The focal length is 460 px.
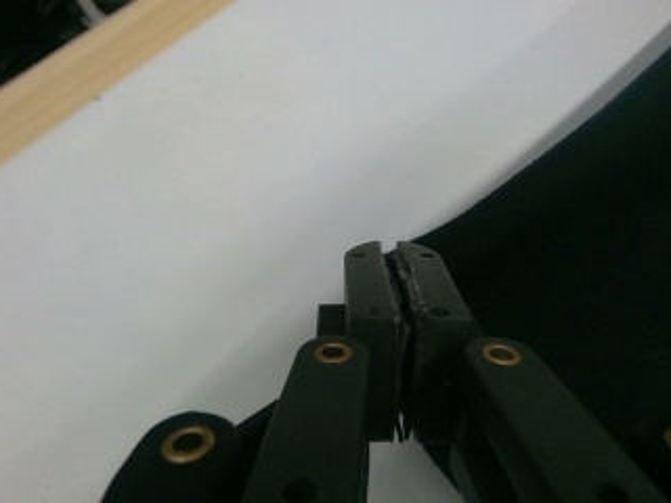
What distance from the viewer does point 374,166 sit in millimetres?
218

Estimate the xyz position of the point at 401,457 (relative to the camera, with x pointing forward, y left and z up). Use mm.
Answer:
(162, -24, -74)

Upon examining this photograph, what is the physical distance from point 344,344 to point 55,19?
1675 millimetres

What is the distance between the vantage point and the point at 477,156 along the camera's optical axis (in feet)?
0.696

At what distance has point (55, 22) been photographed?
1.353 meters

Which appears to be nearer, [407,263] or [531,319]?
[407,263]

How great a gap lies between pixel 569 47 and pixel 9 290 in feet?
0.995

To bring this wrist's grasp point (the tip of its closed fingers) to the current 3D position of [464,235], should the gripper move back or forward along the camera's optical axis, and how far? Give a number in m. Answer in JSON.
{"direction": "forward", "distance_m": 0.077}

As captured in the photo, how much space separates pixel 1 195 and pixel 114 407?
0.142m

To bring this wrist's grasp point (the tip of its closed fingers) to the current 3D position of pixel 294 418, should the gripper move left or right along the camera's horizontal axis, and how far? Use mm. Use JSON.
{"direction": "left", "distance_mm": 18}

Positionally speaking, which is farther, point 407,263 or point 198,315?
point 198,315

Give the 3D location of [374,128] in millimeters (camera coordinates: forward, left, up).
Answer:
(229, -20, 62)

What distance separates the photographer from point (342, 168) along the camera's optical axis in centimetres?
22.1

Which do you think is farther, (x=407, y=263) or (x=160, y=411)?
(x=160, y=411)

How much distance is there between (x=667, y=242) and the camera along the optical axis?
0.183 m

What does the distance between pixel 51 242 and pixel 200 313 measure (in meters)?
0.093

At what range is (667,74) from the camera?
200mm

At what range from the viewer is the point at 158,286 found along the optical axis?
0.684 ft

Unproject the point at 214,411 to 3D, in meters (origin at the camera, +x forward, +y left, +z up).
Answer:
(0.180, 0.047, -0.063)

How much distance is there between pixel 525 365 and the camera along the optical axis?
68 mm

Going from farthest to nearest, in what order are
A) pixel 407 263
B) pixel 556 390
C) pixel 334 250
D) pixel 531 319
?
pixel 334 250
pixel 531 319
pixel 407 263
pixel 556 390

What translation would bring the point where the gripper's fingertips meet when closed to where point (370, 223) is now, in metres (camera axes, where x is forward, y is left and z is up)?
(0.092, -0.003, 0.020)

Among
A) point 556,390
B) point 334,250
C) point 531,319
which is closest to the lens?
point 556,390

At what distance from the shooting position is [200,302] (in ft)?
0.661

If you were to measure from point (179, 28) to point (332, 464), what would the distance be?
34.2 centimetres

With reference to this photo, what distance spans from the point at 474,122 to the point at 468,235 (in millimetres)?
65

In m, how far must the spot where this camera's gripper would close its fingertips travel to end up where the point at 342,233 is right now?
0.094
